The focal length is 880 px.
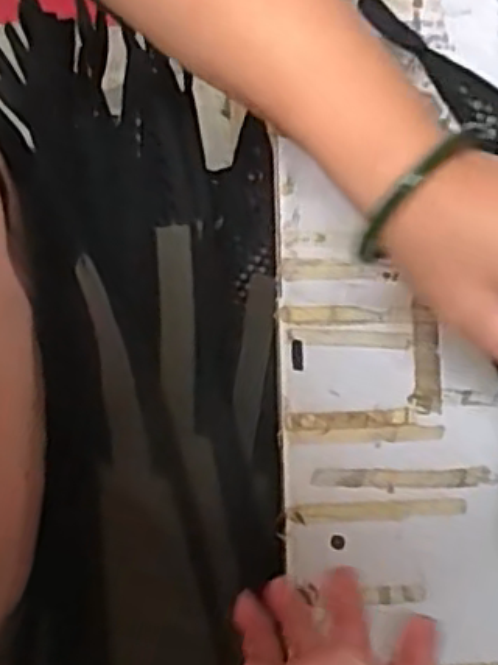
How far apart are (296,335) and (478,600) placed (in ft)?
0.590

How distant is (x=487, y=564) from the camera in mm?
489

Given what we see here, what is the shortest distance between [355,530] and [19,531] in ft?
0.608

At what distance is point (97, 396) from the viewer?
1.603ft

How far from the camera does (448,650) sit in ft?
1.578

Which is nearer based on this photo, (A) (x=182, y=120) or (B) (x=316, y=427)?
(B) (x=316, y=427)

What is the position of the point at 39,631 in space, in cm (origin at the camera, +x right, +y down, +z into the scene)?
(-11.3, 16.1, 46.2)

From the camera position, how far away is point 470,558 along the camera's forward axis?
1.611 feet

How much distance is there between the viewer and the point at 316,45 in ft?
1.174

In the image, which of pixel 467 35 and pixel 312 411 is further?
pixel 467 35

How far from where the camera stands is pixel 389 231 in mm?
358

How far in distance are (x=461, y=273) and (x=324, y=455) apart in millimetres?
186

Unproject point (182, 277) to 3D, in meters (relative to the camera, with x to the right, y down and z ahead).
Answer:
(-0.040, -0.032, 0.533)

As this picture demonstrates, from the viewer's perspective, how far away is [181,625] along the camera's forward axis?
1.484 feet

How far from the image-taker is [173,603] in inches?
17.96

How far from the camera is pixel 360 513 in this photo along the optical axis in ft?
1.627

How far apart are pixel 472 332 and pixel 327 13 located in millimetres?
139

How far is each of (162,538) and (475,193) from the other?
243 mm

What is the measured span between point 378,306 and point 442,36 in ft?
0.600

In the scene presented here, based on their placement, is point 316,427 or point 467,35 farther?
point 467,35

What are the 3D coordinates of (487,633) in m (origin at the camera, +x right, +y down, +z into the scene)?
(0.131, 0.166, 0.483)
